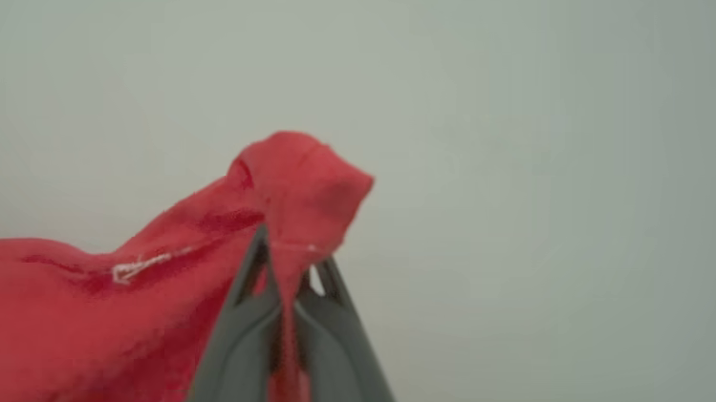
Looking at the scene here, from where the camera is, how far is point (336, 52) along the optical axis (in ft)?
1.122

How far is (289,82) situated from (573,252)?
0.772 feet

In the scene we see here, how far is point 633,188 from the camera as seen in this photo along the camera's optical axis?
0.341 metres

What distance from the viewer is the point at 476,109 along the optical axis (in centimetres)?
33.9

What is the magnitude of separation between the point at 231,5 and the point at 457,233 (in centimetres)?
24.0

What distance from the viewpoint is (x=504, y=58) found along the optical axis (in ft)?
1.097

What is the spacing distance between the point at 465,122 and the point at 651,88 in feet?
0.383

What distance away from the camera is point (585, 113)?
13.23 inches

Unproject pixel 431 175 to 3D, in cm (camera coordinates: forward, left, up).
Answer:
(34.7, -5.1, 1.9)

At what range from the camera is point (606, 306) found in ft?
1.155

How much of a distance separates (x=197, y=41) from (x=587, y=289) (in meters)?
0.342

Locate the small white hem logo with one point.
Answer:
[143, 266]

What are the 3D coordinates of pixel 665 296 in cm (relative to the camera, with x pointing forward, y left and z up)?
(35.1, -20.9, -6.6)

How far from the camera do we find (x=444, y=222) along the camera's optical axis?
35.2cm

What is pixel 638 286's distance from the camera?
35.0 cm
